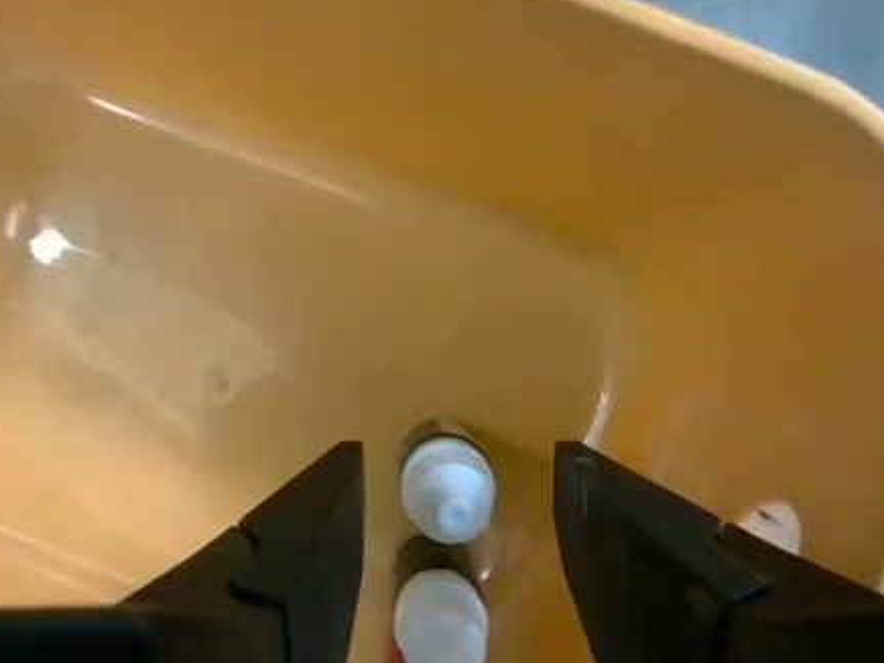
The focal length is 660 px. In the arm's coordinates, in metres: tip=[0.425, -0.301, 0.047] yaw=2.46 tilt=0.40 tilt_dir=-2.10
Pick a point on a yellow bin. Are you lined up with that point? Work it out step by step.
Yellow bin: pixel (718, 210)
Spot straight below the gripper: (464, 457)
Gap right in the picture ≈ 0.042 m
Gap up in the picture ≈ 0.042 m
Picture right, in the arm's axes = (cos(yaw), sin(yaw)) = (cos(2.46), sin(2.46)) = (-0.777, 0.630)
Picture up, in the arm's axes = (-sin(yaw), cos(yaw)) = (-0.630, -0.777)
Move = gap right × picture right + gap up × picture up = 0.042 × (-0.777, 0.630) + 0.042 × (-0.630, -0.777) = (-0.059, -0.006) m
Target = tip + move = (0.425, -0.301) + (-0.059, -0.006) = (0.366, -0.307) m
Distance to move = √((-0.059)² + (-0.006)²) = 0.059 m
Lined up (within 0.02 m)? 0.059 ≥ 0.02, so no
